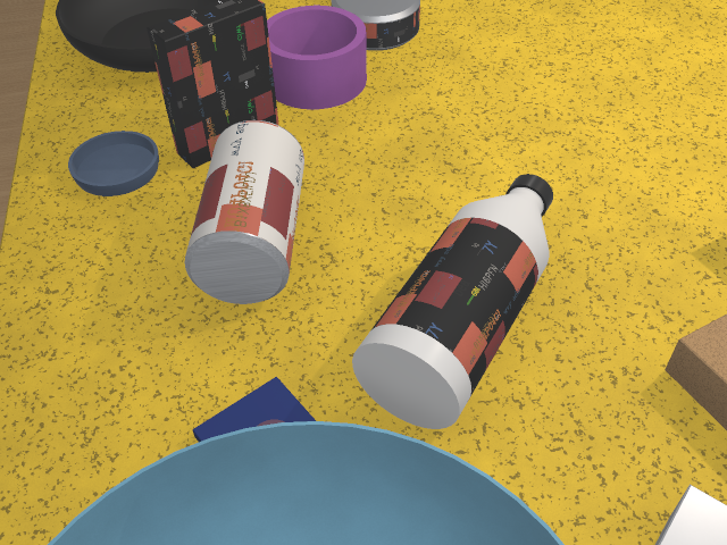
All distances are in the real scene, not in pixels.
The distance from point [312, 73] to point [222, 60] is 3.7 inches.
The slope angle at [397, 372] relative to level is 90°.
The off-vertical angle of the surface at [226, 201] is 79°.
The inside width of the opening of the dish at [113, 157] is 2.5 inches.
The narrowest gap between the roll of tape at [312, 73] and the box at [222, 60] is 0.9 inches.
